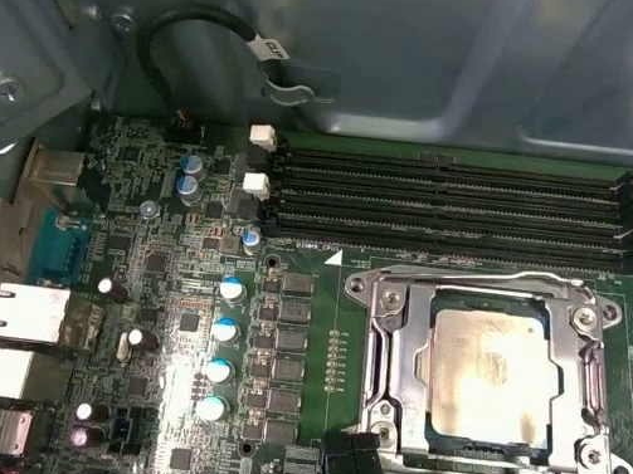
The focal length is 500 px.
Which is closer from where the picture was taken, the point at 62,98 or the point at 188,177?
the point at 62,98

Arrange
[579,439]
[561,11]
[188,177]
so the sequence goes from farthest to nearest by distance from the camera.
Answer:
[188,177], [579,439], [561,11]

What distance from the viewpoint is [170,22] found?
15.4 cm

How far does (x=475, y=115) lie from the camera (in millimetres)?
189

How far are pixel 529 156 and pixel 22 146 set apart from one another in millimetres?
187

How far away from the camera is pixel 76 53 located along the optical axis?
145 mm

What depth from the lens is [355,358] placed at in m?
0.17

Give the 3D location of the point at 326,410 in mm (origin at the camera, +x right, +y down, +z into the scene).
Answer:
(3, 60, 168)

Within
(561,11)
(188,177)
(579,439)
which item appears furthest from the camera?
(188,177)

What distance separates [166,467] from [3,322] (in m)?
0.07

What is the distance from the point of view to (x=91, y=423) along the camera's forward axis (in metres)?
0.16

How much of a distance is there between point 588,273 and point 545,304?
0.087 feet

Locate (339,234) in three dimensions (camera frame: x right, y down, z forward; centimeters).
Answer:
(0.9, -0.1, 18.9)

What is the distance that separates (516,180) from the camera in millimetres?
197

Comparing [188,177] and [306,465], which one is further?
[188,177]

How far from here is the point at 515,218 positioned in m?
0.19

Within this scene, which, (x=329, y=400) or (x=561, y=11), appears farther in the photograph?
(x=329, y=400)

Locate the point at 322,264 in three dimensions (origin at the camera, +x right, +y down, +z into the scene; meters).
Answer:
(0.002, 0.010, 0.187)

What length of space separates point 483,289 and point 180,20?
0.441 ft

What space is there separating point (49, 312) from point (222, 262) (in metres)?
0.06

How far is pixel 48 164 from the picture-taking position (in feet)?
0.56

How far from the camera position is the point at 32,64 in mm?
134
